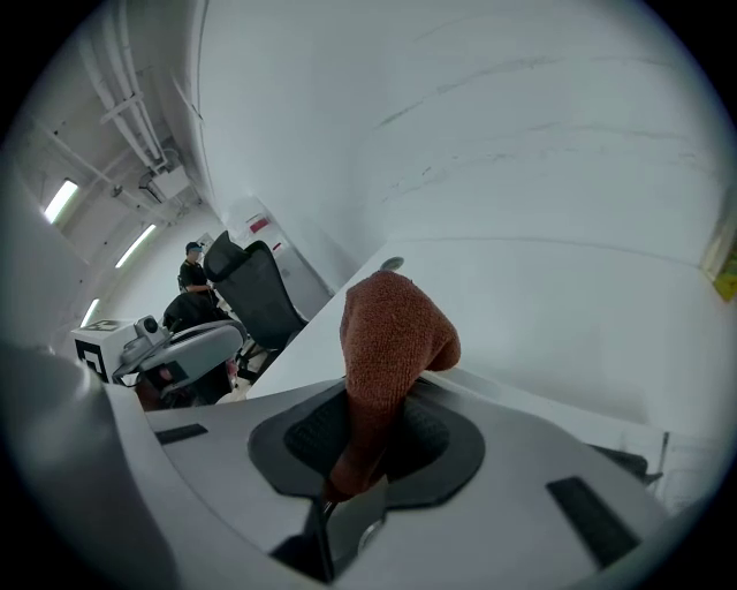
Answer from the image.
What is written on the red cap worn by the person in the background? The cap is blue, with no readable writing.
Determine whether the surface at column 519, row 349 or the surface at column 527, row 293 is closer to the camera. The surface at column 519, row 349
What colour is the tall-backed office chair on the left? The office chair is black.
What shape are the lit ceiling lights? Long, straight strips.
Do you think the cloth at column 386, row 347 or the surface at column 257, row 204 is closer to the camera? The cloth at column 386, row 347
What's the camera depth reading for the surface at column 455, row 183? Around 30.1 cm
From the camera's point of view, which is nearer: the surface at column 412, row 315 or the surface at column 340, row 354? The surface at column 412, row 315
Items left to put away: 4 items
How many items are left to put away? 4 items
